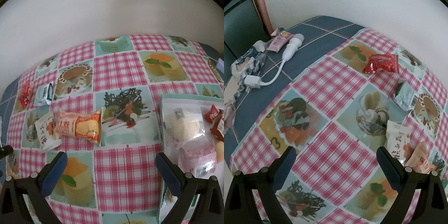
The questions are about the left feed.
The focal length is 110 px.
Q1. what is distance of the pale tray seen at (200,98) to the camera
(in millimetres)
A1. Roughly 158 mm.

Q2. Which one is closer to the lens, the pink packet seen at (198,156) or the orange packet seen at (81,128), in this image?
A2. The pink packet is the nearer one.

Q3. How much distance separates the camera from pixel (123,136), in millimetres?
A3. It's about 181 mm away.

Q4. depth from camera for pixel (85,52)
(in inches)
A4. Approximately 11.2 in.

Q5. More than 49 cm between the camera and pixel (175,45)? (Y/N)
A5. N

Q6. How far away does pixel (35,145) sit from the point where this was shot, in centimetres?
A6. 20.5 cm or so.

